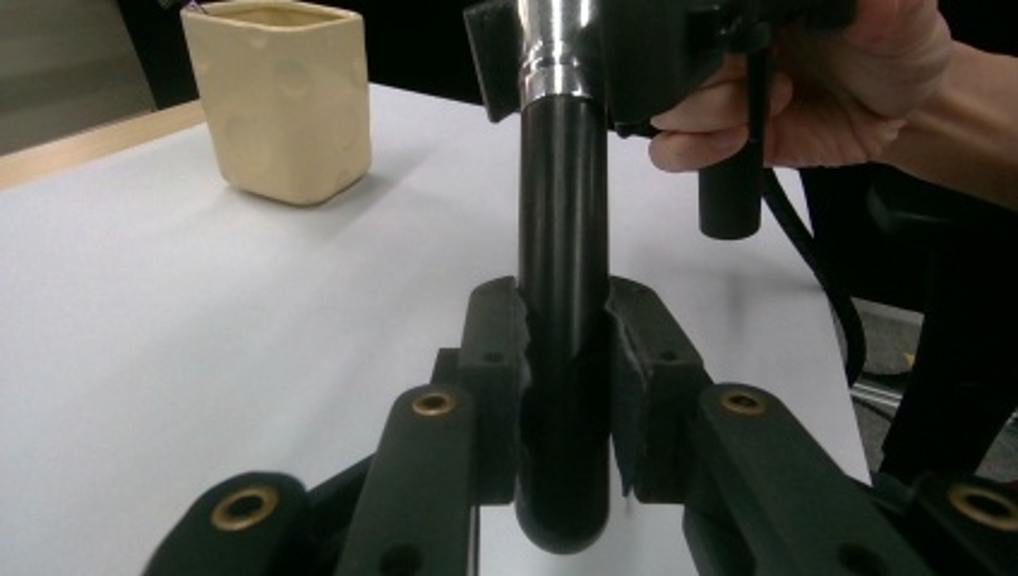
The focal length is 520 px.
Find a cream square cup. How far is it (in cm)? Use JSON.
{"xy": [277, 49], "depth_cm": 27.6}
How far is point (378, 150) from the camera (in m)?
0.429
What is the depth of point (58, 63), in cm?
127.4
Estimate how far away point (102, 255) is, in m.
0.278
